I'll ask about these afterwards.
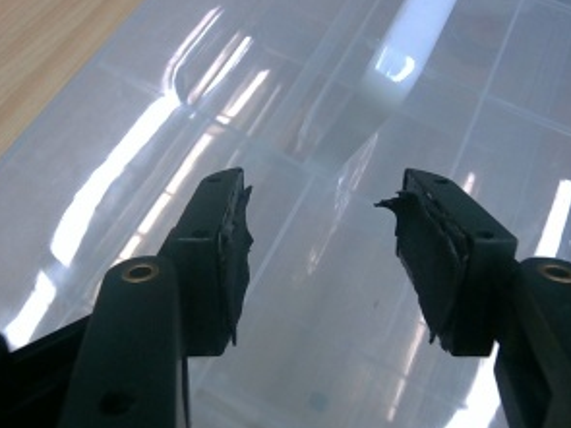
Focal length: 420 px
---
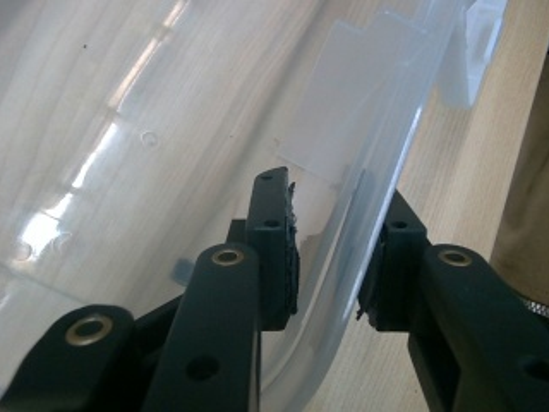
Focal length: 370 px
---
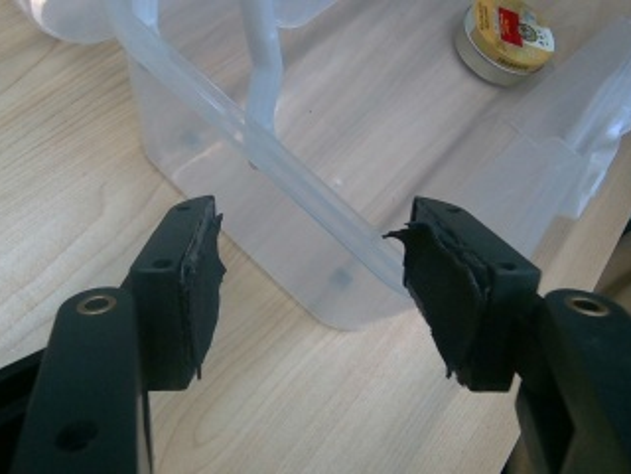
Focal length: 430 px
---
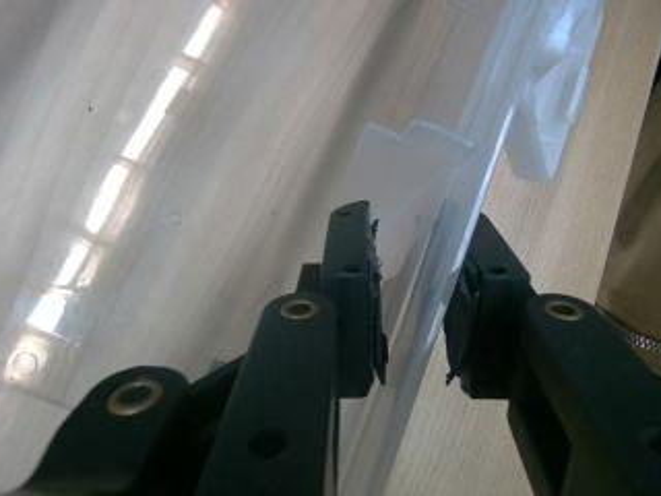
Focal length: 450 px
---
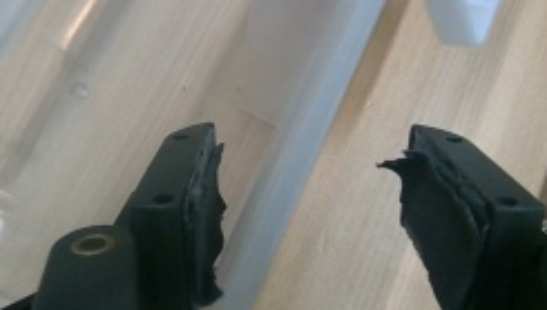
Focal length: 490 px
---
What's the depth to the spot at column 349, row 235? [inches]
6.8 inches

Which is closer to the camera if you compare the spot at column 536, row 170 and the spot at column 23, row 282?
the spot at column 23, row 282

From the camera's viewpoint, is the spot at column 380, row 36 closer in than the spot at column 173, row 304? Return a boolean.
false

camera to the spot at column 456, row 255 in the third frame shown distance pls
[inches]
3.5 inches

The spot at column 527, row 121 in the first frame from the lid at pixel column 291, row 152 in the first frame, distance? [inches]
8.6 inches

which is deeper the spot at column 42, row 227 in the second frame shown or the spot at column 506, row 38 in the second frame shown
the spot at column 506, row 38 in the second frame shown

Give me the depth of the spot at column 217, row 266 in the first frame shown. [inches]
3.1 inches

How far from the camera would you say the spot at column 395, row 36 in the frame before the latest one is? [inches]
7.6 inches

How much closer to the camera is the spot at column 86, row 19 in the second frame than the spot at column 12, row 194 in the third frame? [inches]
1.4 inches

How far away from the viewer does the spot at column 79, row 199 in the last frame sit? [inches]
6.5 inches

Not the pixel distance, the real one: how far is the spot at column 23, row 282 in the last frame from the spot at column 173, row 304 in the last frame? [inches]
4.1 inches

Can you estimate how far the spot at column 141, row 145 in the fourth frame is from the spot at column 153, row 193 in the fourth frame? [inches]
0.8 inches

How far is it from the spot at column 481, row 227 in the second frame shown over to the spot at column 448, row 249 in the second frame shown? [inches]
4.9 inches

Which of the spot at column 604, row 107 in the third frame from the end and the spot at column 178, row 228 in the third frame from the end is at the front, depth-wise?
the spot at column 178, row 228 in the third frame from the end

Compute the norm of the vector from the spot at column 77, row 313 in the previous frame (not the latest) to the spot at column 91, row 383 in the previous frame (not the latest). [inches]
1.0 inches

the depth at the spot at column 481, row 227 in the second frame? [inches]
7.2 inches

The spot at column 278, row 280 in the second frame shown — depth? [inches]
3.3 inches

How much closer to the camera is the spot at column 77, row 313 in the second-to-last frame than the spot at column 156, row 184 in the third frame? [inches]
2.8 inches

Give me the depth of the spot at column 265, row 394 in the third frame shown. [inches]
8.3 inches

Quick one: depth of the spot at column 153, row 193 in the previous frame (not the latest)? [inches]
6.8 inches

